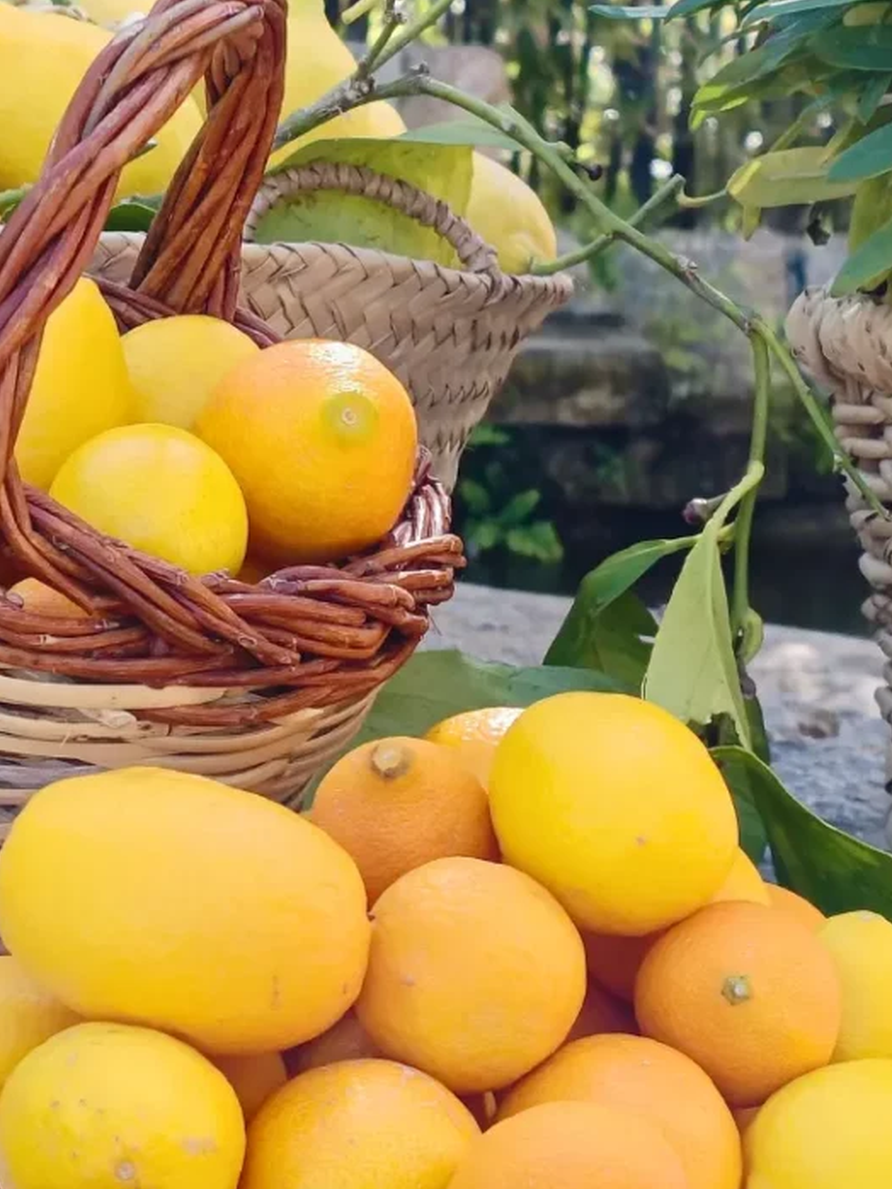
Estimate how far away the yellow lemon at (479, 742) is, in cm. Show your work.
Endpoints: (522, 708), (483, 786)
Real span ≈ 3.2 cm
Span in the image = √((522 - 483)² + (786 - 708)²) = 87 px
Focal length ≈ 1850 px
Depth = focal length × real span / span in the image = 1850 × 3.2 / 87 = 68.0 cm
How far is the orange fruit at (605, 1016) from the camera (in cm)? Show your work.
Endpoints: (570, 1030), (636, 1029)
Real span ≈ 2.1 cm
Span in the image = √((636 - 570)² + (1030 - 1029)²) = 66 px
Depth = focal length × real span / span in the image = 1850 × 2.1 / 66 = 58.9 cm
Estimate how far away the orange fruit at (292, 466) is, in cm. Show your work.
Endpoints: (192, 430), (418, 430)
Real span ≈ 7.9 cm
Span in the image = 418 - 192 = 226 px
Depth = focal length × real span / span in the image = 1850 × 7.9 / 226 = 64.7 cm
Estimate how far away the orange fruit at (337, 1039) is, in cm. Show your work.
Endpoints: (293, 1072), (362, 1026)
Real span ≈ 2.5 cm
Span in the image = √((362 - 293)² + (1072 - 1026)²) = 83 px
Depth = focal length × real span / span in the image = 1850 × 2.5 / 83 = 55.7 cm
